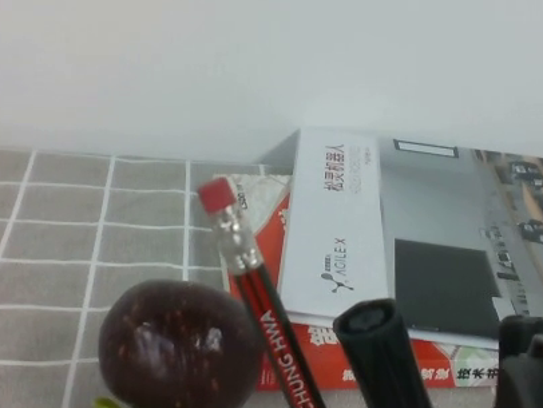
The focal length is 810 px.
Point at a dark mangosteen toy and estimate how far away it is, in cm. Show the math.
Pixel: (181, 352)
Endpoints: (100, 372), (254, 384)
Size in pixels = √((254 - 100)² + (384 - 372)²) = 154 px
Real size ≈ 5.9 cm
Distance from the camera = focal length · real size / size in pixels = 810 · 5.9 / 154 = 31.0 cm
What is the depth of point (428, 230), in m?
0.45
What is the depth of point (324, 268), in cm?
40.4
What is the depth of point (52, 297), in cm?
40.6
